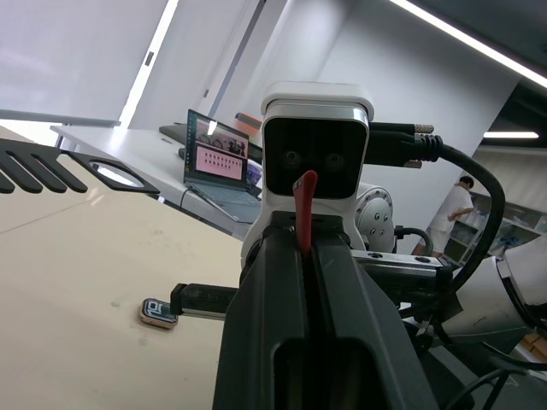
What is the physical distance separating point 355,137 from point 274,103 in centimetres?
3.5

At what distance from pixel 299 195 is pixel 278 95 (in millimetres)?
68

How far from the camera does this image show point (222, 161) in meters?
1.092

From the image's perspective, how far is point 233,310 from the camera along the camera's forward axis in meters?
0.068

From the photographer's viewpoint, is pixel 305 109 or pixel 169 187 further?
pixel 169 187

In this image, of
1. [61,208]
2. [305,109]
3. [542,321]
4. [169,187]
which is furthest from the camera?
[169,187]

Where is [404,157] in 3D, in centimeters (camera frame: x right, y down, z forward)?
(5.9, -2.1, 14.8)

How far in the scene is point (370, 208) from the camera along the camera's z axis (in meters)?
0.256

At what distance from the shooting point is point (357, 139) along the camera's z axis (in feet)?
0.436

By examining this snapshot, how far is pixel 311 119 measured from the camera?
0.129m

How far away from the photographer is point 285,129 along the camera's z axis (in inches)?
5.23

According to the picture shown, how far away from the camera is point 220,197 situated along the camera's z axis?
997mm

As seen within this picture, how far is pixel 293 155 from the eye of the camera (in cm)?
14.1

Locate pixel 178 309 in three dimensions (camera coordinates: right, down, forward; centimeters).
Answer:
(-4.8, 5.4, 17.3)

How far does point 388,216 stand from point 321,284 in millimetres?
217

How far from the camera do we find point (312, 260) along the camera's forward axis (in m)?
0.075

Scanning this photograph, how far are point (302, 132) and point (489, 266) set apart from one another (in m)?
0.233

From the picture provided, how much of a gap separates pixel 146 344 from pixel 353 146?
0.288m

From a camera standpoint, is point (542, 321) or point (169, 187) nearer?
point (542, 321)

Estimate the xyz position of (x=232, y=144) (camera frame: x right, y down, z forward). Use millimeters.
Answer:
(-135, -202, 1135)

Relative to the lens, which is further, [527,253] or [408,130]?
[527,253]

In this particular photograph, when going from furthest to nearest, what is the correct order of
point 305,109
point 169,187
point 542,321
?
1. point 169,187
2. point 542,321
3. point 305,109

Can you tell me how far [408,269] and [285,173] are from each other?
0.074 m
